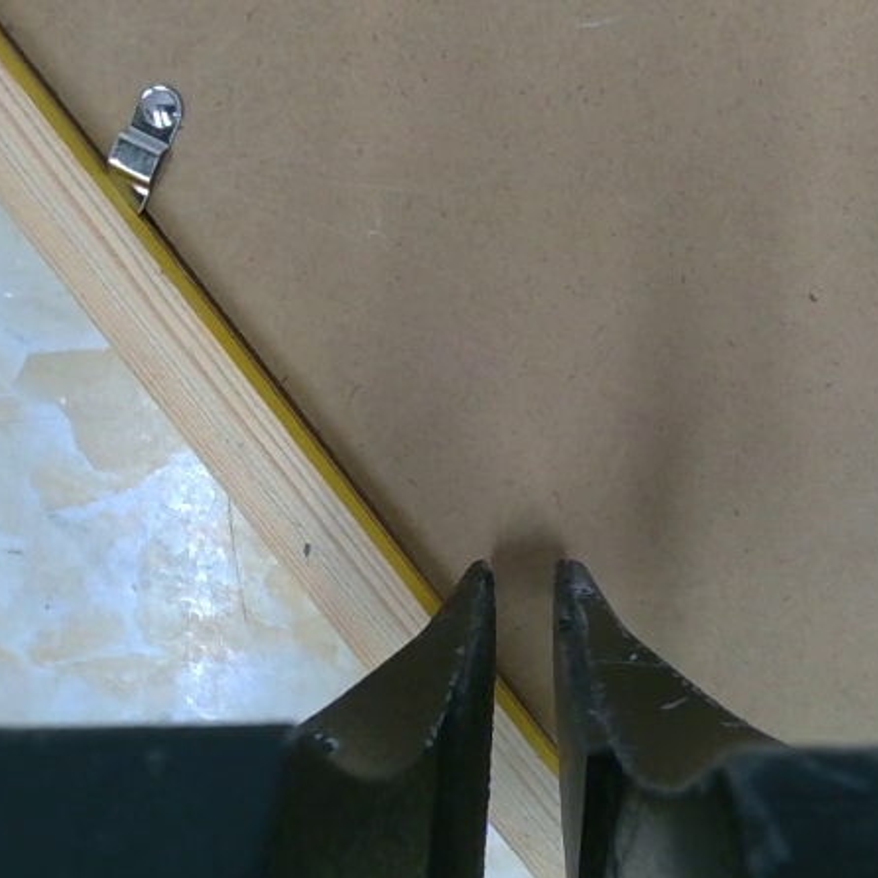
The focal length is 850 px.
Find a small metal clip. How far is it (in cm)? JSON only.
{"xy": [144, 138], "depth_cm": 14.6}
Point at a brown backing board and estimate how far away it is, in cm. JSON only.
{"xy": [804, 306], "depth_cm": 14.9}
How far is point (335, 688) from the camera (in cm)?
16.8
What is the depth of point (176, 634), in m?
0.167
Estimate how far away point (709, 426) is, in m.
0.154
